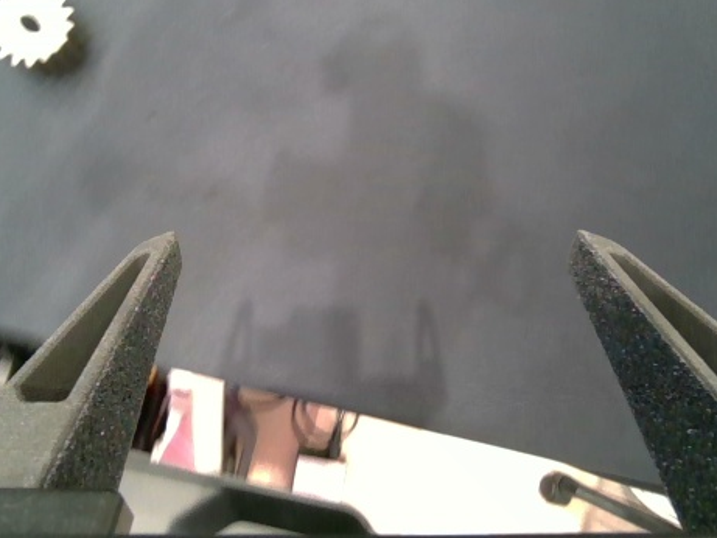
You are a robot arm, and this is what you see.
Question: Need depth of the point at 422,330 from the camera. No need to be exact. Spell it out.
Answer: Thirty-one centimetres

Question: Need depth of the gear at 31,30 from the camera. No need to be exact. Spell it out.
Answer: Twenty-seven centimetres

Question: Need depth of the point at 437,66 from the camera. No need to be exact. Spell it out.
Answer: Thirty-one centimetres

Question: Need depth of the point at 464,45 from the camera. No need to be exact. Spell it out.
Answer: Thirty-one centimetres

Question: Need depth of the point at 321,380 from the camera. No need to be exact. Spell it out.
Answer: Thirty centimetres

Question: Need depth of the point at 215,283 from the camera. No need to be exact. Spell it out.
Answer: Twenty-nine centimetres

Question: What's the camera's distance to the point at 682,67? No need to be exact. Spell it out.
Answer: Thirty-three centimetres

